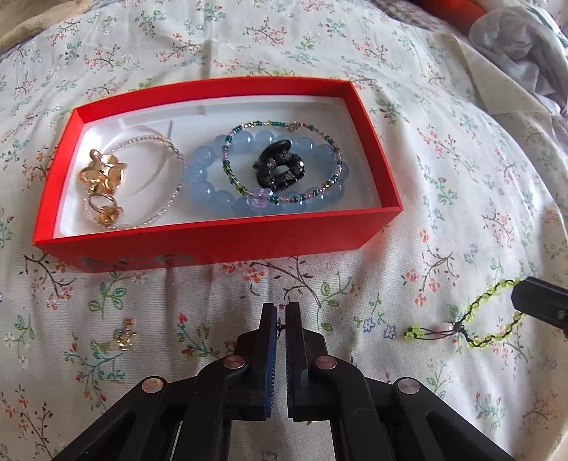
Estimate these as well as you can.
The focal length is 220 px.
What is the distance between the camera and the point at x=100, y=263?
11.9 centimeters.
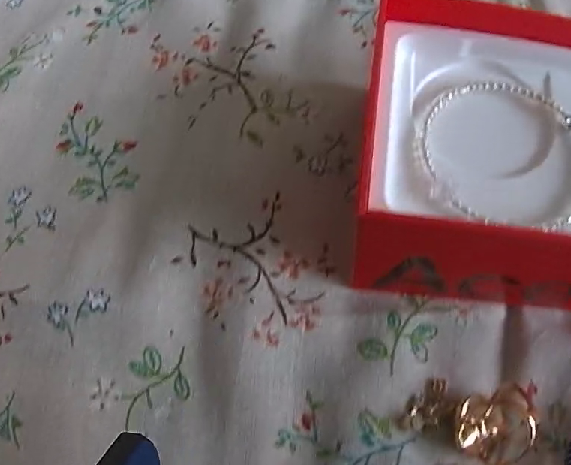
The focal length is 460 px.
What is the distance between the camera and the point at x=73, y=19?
25.4 centimeters.
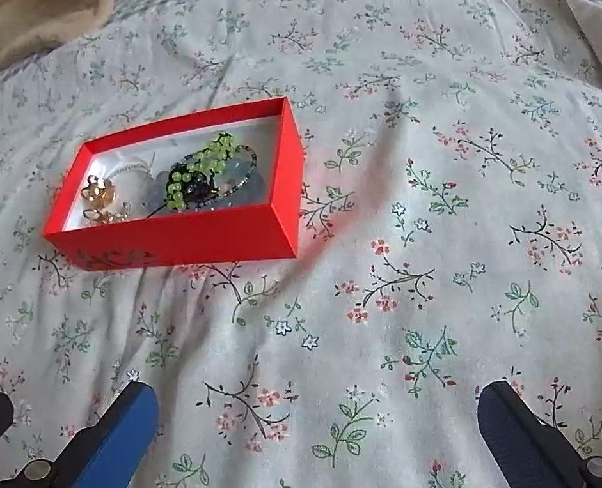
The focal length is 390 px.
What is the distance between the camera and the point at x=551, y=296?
20.6 centimeters.
